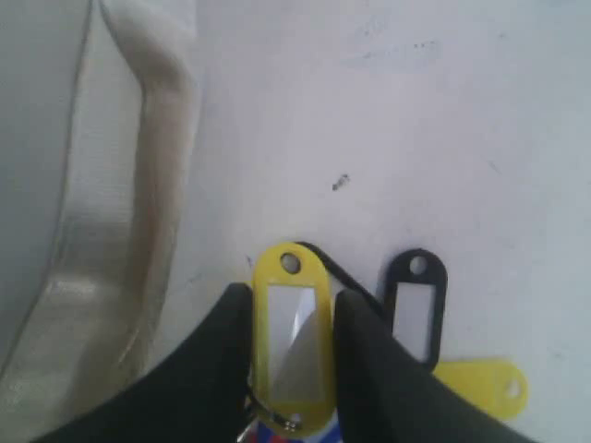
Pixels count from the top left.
Which has the larger depth value, the yellow tag at (292, 368) or the spot at pixel (228, 51)?

the spot at pixel (228, 51)

